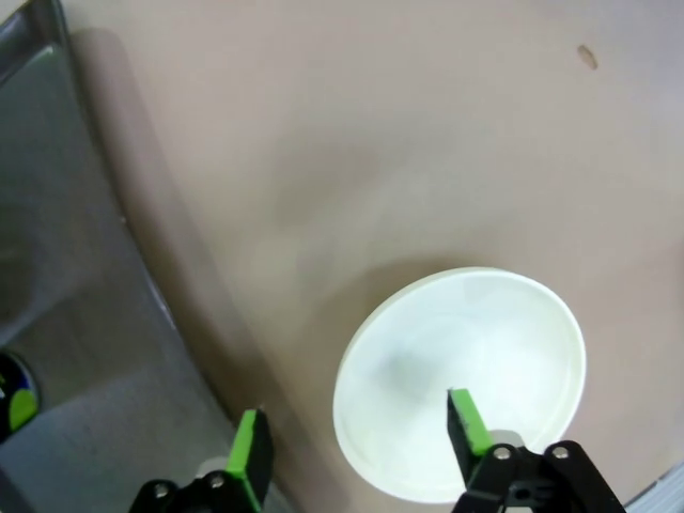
Of the spot at pixel x=555, y=464 and the spot at pixel x=34, y=144, the one with the larger depth is the spot at pixel x=34, y=144.
The straight-line distance between the cream-white bowl at x=470, y=362 and the spot at pixel x=34, y=144 is 23.5 cm.
From the lens, the cream-white bowl at x=470, y=362 is about 16.7 cm away.
The spot at pixel x=405, y=444 lies at roughly 16.7 cm from the camera.
The image puts the spot at pixel x=33, y=108 at a depth of 13.9 cm.
By my estimate, the spot at pixel x=129, y=371 is 16.8 cm from the camera.
The depth of the spot at pixel x=422, y=407 is 16.8 cm.
The real-world distance between the spot at pixel x=405, y=444 and the spot at pixel x=33, y=108 is approximately 24.5 cm.
